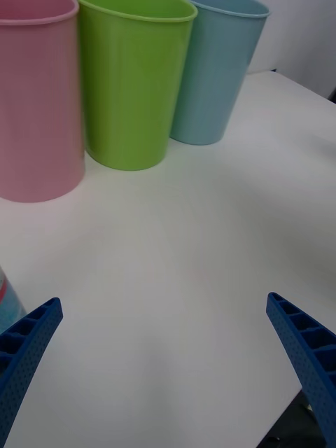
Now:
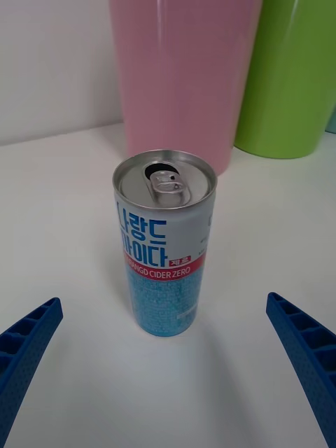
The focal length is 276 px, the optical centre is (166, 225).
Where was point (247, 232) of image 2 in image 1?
[83, 247]
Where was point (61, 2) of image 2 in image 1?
out of view
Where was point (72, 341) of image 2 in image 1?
out of view
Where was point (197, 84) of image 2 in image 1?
[22, 123]
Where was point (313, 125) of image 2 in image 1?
[151, 144]
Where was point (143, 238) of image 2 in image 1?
out of view
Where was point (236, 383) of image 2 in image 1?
[43, 377]
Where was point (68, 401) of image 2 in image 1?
out of view
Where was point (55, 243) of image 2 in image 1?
out of view
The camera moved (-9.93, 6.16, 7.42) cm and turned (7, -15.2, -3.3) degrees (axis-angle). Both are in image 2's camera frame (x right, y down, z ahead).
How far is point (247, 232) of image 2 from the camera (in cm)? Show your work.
Same point in image 1: (83, 247)
Lens distortion: small
Corrected for the turn = (83, 247) rotated by (-7, 15.2, 3.3) degrees = (156, 277)
Parallax in x = 156 - 247 = -91 px
Pixels from centre = 156 - 166 = -10 px
Depth = (focal length × move right - pixels from centre × move ahead) / parallax = (276 × (-9.93) - (-10) × 7.42) / (-91) = (-2740.68 - (-74.2)) / (-91) = -2666.48 / (-91) = 29.3 cm
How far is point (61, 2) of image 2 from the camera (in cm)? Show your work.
Same point in image 1: out of view, so can't triangulate
Depth ≈ 36.3 cm
